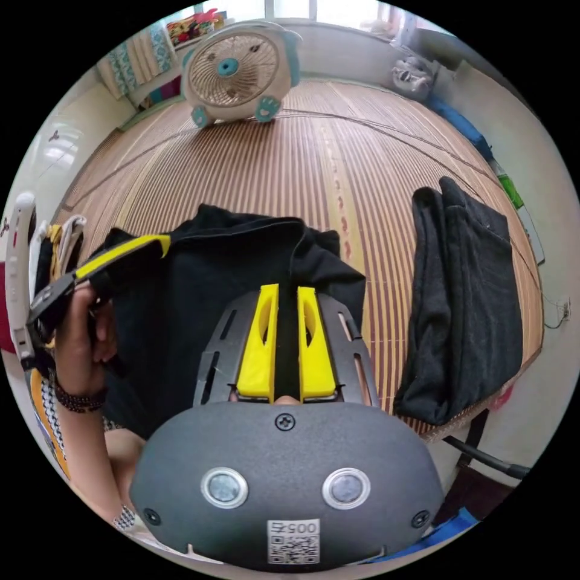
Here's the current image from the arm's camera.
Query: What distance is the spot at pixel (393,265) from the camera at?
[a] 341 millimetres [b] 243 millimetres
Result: [b] 243 millimetres
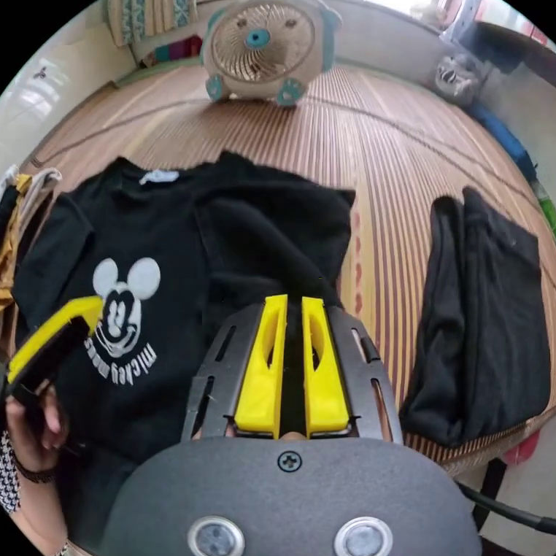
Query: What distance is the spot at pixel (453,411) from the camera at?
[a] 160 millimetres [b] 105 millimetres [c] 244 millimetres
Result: [a] 160 millimetres
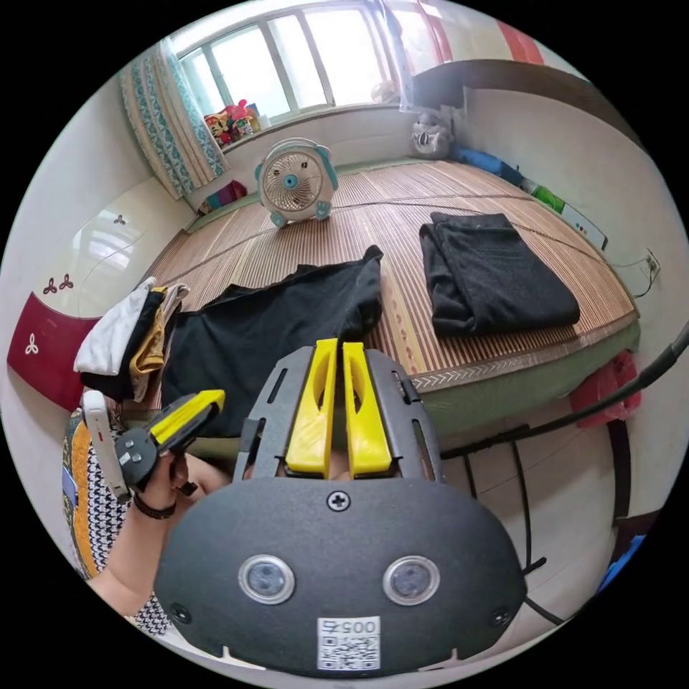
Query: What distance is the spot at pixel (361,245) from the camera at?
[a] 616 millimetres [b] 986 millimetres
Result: [a] 616 millimetres
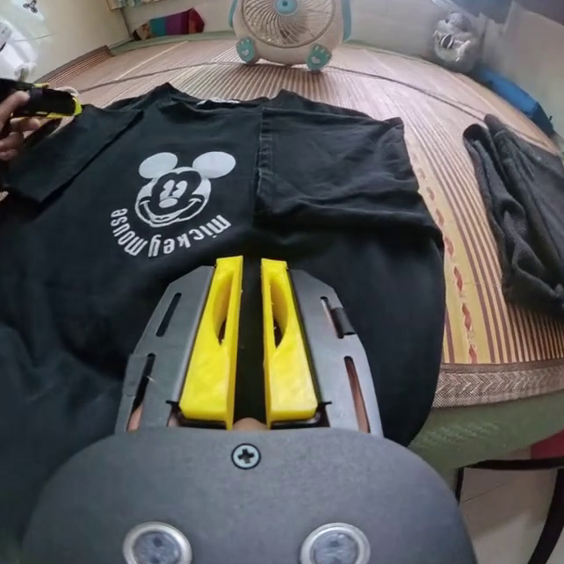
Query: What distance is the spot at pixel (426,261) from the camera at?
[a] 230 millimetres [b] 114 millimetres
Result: [a] 230 millimetres
